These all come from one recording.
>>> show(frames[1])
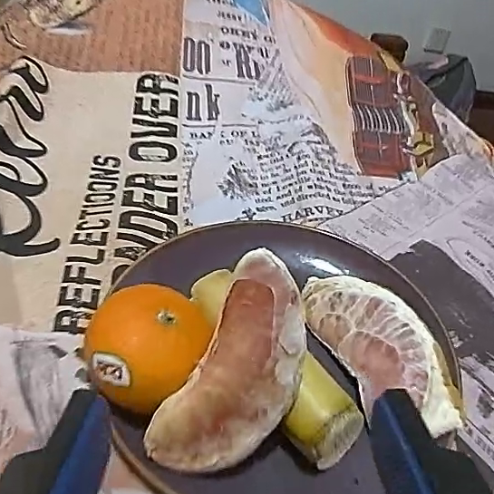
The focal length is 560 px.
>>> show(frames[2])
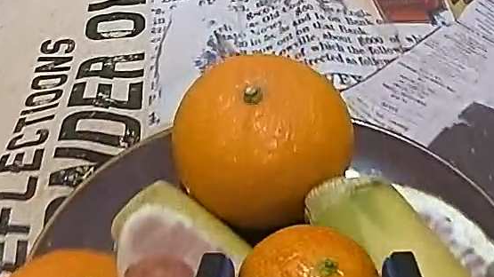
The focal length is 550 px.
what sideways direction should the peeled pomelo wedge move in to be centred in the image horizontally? Right
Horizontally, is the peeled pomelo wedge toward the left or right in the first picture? Right
